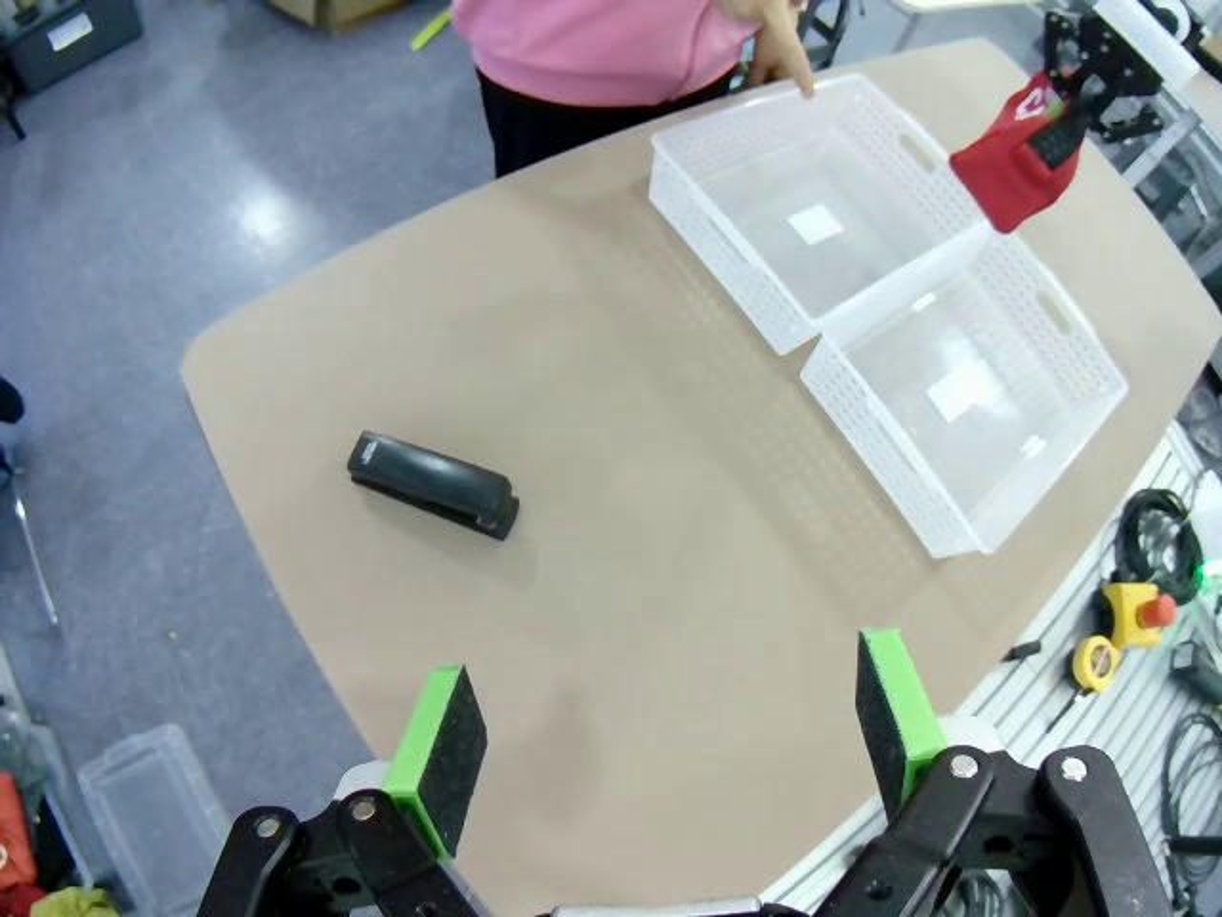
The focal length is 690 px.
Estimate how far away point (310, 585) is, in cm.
44.9
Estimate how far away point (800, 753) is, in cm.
46.7
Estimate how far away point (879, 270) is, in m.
0.621
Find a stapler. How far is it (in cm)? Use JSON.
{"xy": [434, 484], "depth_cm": 43.4}
